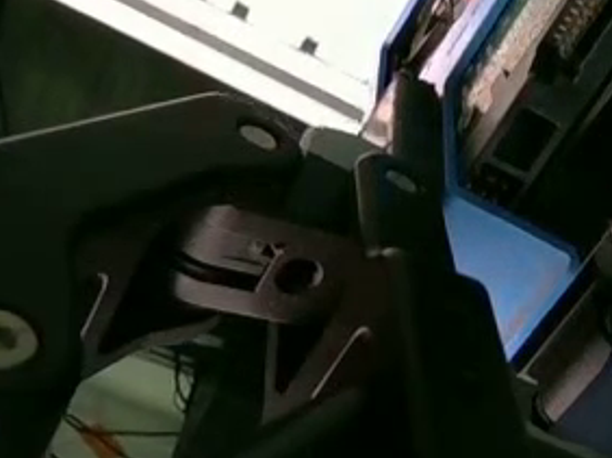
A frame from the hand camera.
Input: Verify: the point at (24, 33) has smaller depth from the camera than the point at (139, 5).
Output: No
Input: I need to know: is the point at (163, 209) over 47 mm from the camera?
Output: Yes
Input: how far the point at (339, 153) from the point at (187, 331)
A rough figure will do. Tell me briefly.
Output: I'd say 34 mm.
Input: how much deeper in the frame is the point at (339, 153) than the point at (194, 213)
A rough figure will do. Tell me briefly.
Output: Close to 20 mm.
